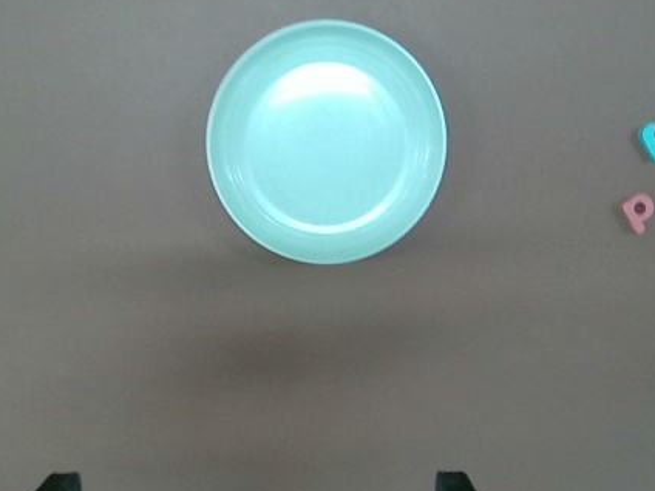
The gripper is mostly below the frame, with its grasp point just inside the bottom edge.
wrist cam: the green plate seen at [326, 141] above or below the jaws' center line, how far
Should be 13.1cm up.
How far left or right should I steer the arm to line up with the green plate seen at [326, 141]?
Just about 3.4cm right.
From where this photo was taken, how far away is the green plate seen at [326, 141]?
It's roughly 51.3cm from the lens.
